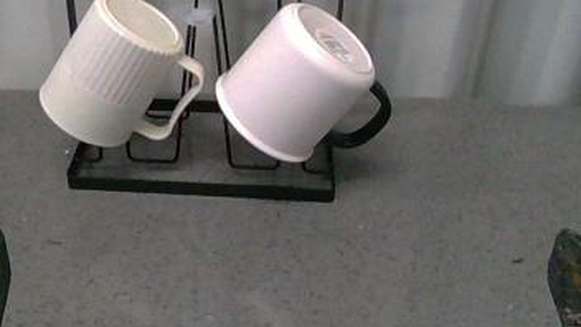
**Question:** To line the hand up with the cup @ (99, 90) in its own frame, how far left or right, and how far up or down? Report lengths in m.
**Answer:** Left by 0.092 m, then down by 0.167 m.

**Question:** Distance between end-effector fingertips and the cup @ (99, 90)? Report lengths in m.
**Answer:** 0.394 m.

